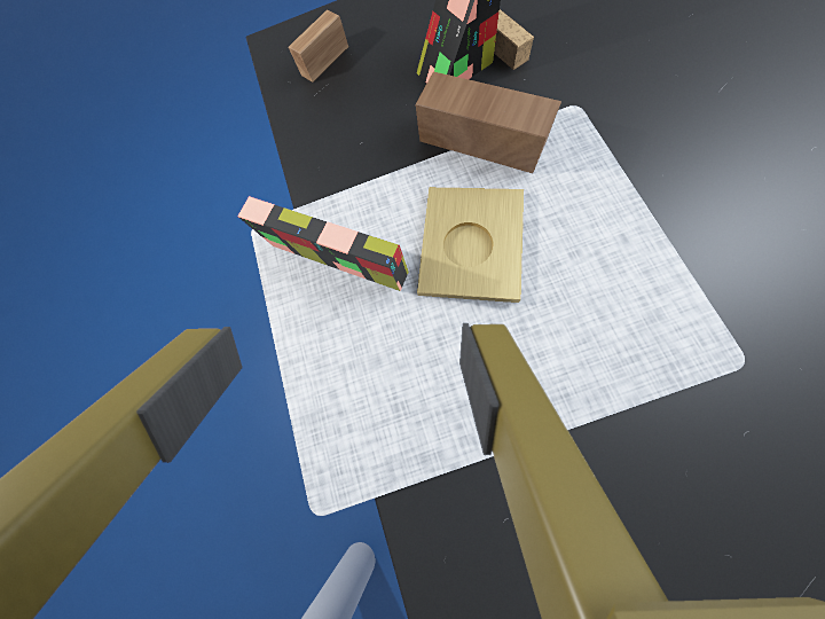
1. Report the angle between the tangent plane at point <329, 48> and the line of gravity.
0 degrees.
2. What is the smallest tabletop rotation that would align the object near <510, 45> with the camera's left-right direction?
56 degrees.
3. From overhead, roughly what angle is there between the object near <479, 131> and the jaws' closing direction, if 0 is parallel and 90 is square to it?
26 degrees.
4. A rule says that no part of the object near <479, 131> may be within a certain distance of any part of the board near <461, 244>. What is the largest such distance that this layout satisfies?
2.5 cm.
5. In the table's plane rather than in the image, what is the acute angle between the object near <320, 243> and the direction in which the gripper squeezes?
23 degrees.
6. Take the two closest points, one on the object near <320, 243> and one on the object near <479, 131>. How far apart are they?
13.9 cm.
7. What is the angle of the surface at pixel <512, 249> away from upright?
90 degrees.
